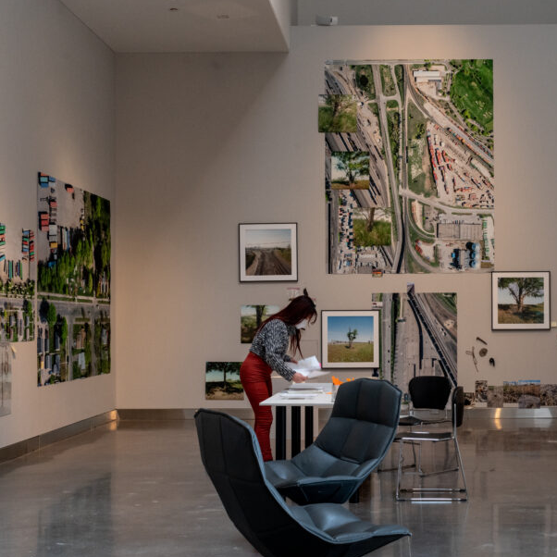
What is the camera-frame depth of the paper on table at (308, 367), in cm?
707.0
